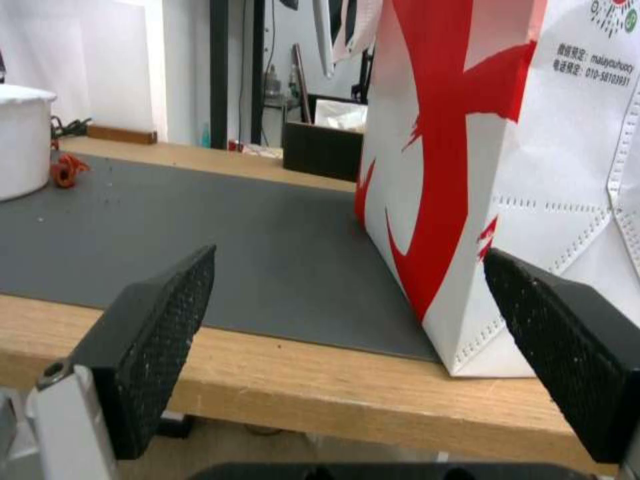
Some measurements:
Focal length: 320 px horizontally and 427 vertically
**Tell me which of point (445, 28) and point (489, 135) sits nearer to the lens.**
point (489, 135)

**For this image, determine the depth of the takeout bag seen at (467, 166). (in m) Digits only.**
0.208

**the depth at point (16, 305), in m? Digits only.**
0.240

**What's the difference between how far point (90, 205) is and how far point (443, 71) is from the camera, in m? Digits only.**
0.189

